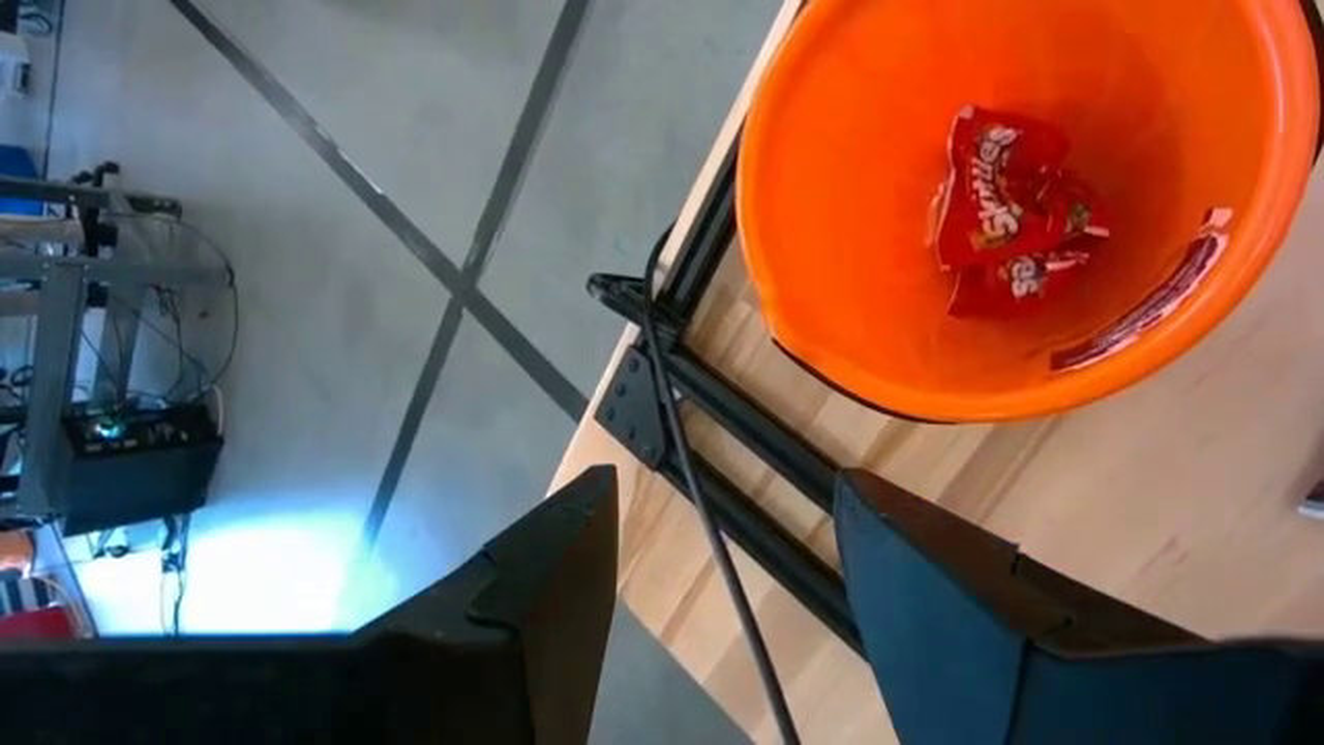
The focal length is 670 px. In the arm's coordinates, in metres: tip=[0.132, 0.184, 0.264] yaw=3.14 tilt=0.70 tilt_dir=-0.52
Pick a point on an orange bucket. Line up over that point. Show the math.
Orange bucket: pixel (1174, 81)
Spot straight below the gripper: (952, 427)
Gap right in the image ≈ 0.059 m
Gap up in the image ≈ 0.114 m
Image right, in the arm's axes = (cos(yaw), sin(yaw)) = (cos(3.14), sin(3.14)) = (-1.000, 0.002)
Image up, in the arm's axes = (-sin(yaw), cos(yaw)) = (-0.002, -1.000)
Move = gap right * image right + gap up * image up = 0.059 * (-1.000, 0.002) + 0.114 * (-0.002, -1.000) = (-0.059, -0.114) m
Target = tip + move = (0.132, 0.184) + (-0.059, -0.114) = (0.073, 0.070) m
Length of the move = sqrt((-0.059)^2 + (-0.114)^2) = 0.128 m
Lined up to begin with (within 0.02 m)? 0.128 >= 0.02, so no
